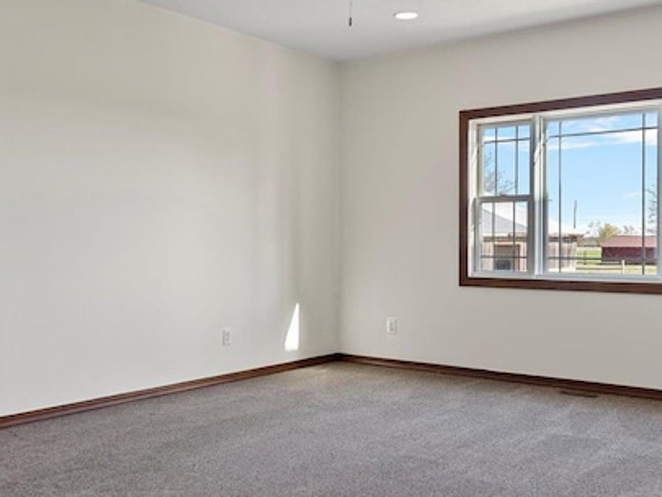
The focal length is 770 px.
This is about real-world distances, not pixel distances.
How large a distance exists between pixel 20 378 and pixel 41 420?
0.29 metres

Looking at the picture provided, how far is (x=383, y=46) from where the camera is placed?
6488 millimetres

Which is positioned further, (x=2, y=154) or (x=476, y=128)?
(x=476, y=128)

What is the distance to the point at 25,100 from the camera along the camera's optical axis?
462 centimetres

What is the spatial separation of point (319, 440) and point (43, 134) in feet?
8.19

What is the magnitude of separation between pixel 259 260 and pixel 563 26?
9.70ft

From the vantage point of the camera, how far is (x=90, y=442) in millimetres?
4125

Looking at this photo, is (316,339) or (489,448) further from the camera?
(316,339)

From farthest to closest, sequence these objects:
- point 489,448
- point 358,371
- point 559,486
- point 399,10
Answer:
point 358,371, point 399,10, point 489,448, point 559,486

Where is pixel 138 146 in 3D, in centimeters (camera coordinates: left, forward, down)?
(133, 531, -71)

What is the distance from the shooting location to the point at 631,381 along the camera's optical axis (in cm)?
550

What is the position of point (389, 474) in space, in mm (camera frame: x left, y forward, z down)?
(-272, 3573, 1048)

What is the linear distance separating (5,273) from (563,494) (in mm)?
3283

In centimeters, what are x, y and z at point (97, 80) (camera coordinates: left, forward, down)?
(153, 502, -109)

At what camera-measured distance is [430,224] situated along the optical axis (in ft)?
21.4

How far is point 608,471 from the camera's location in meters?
3.64

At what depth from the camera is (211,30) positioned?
5827mm

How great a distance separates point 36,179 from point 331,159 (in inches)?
117

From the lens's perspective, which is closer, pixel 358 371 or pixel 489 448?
pixel 489 448

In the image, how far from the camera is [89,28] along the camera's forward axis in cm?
499

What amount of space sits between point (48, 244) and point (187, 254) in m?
1.15

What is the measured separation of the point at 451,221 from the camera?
6415 mm

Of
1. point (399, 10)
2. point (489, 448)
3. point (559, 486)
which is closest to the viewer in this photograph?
point (559, 486)
